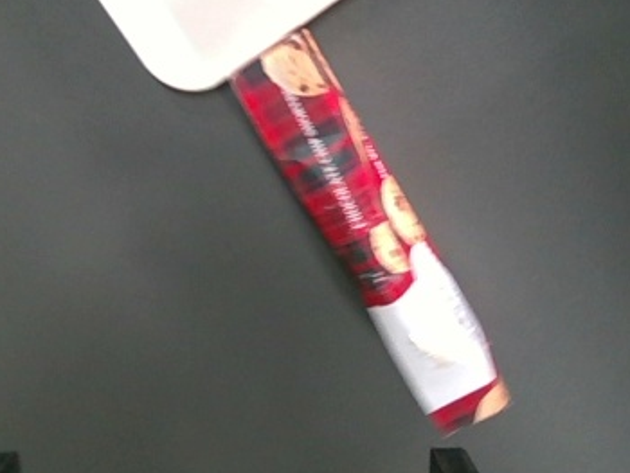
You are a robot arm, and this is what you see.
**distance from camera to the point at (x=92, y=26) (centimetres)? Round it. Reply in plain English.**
44 cm.

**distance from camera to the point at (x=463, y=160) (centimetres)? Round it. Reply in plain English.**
46 cm.

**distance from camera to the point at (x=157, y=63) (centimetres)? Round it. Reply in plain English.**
45 cm.

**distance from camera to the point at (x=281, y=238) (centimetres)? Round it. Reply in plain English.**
48 cm.

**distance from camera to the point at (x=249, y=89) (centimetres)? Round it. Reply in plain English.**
37 cm.

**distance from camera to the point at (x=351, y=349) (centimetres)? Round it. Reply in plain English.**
50 cm.

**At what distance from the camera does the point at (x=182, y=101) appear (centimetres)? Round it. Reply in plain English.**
Looks like 45 cm.

